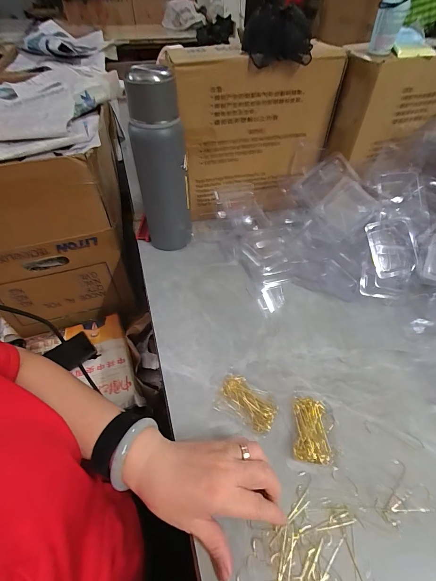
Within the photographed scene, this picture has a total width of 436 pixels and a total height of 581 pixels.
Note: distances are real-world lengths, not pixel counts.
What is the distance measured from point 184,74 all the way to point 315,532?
584 mm

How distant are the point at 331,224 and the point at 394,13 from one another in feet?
0.991

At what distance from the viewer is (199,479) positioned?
0.258m

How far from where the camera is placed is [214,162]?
0.530m

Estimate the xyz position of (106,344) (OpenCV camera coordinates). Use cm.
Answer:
(-28.2, 13.8, 71.9)

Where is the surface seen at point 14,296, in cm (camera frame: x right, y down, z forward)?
(-47.5, 1.5, 66.2)

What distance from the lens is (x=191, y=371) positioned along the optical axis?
1.261ft

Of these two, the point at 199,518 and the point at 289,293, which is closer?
the point at 199,518

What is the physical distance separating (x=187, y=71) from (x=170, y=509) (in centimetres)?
53.7

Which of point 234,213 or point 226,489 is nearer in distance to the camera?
point 226,489

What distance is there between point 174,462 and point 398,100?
2.018 feet

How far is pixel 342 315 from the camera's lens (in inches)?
17.57

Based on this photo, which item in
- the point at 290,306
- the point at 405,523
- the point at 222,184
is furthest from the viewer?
the point at 222,184

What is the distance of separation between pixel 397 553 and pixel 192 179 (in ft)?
1.899

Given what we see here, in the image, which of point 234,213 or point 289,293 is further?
point 234,213

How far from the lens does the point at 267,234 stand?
562 mm

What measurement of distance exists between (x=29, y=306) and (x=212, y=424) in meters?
0.594

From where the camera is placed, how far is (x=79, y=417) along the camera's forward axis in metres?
0.291

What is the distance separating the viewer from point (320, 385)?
371 millimetres

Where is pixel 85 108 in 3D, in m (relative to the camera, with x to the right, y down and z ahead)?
(-0.301, -0.413, 0.642)

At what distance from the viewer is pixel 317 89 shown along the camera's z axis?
0.469 m

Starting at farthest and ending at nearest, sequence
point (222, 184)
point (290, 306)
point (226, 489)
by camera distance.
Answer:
point (222, 184)
point (290, 306)
point (226, 489)

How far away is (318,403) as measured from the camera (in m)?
0.342
